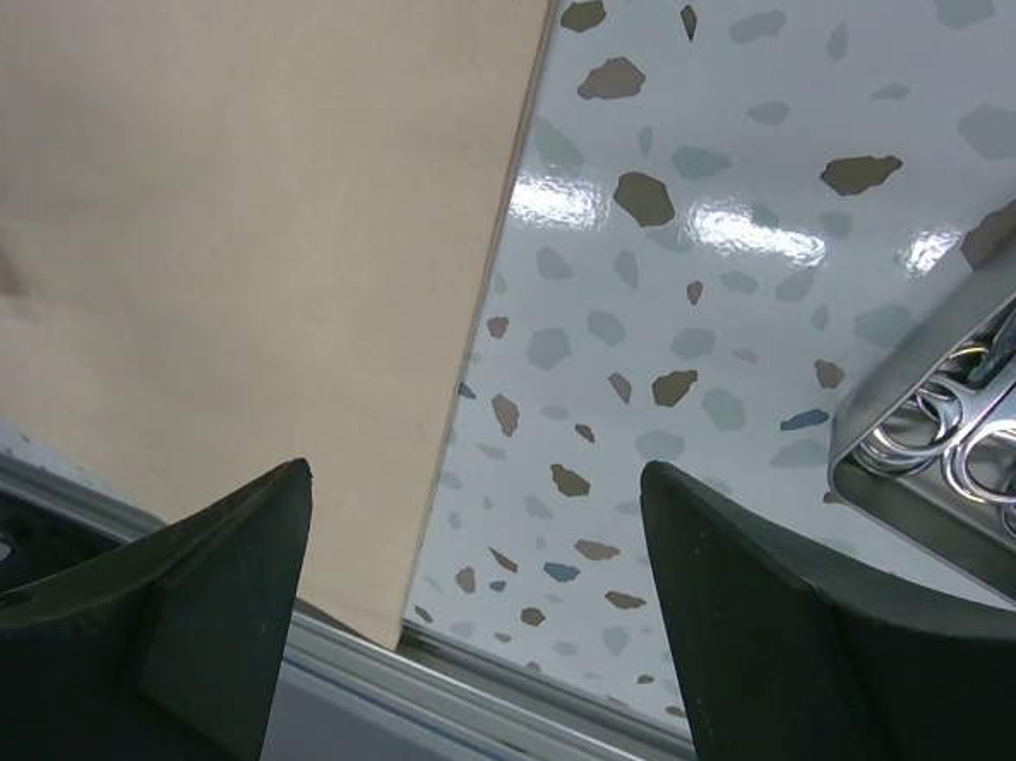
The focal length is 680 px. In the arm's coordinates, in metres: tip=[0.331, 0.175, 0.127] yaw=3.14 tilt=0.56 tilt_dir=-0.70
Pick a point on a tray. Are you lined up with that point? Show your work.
Tray: at (931, 460)
Going straight down, the gripper lands at: (621, 293)
Gap right in the picture ≈ 0.108 m
Gap up in the picture ≈ -0.037 m
Picture right, in the arm's axes = (cos(yaw), sin(yaw)) = (cos(3.14), sin(3.14)) = (-1.000, 0.002)
Picture up, in the arm's axes = (-sin(yaw), cos(yaw)) = (-0.002, -1.000)
Move = gap right · picture right + gap up · picture up = 0.108 · (-1.000, 0.002) + (-0.037) · (-0.002, -1.000) = (-0.108, 0.037) m
Target = tip + move = (0.331, 0.175) + (-0.108, 0.037) = (0.223, 0.212) m
Length of the move = √((-0.108)² + 0.037²) = 0.114 m
Lined up (within 0.02 m)? 0.114 ≥ 0.02, so no
